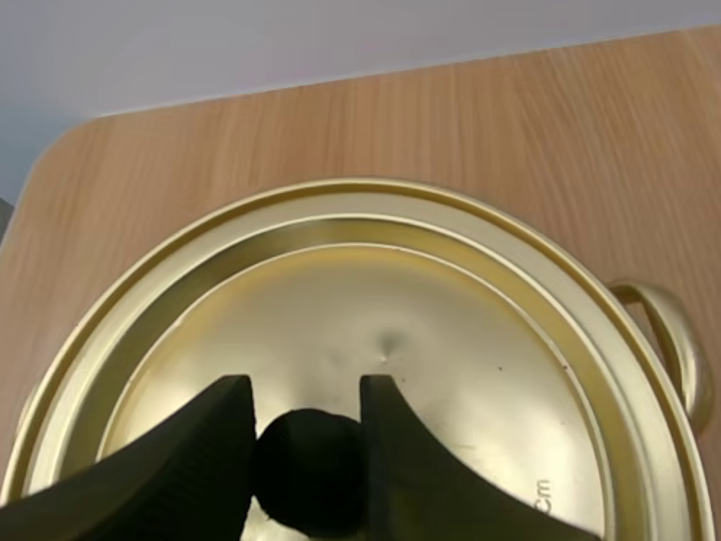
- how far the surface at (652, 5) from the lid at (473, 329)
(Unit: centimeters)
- 25.0cm
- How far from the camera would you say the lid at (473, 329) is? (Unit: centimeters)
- 15.2cm
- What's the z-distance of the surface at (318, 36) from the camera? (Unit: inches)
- 12.8in
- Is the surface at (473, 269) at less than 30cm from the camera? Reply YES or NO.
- YES
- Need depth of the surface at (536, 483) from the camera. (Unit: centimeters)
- 13.6cm
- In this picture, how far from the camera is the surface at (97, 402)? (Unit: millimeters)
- 156mm
